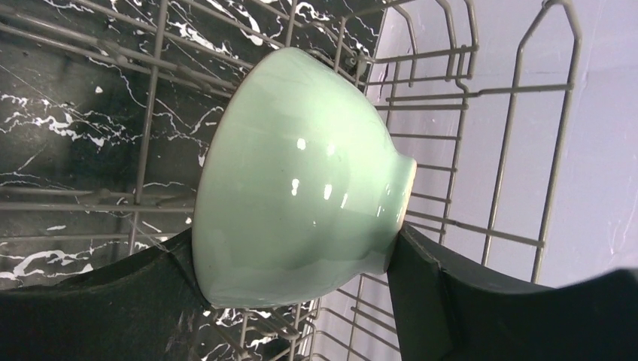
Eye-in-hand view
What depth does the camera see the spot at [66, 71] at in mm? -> 219
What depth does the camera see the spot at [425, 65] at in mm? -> 410
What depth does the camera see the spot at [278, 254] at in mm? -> 106
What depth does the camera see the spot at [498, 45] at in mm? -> 368
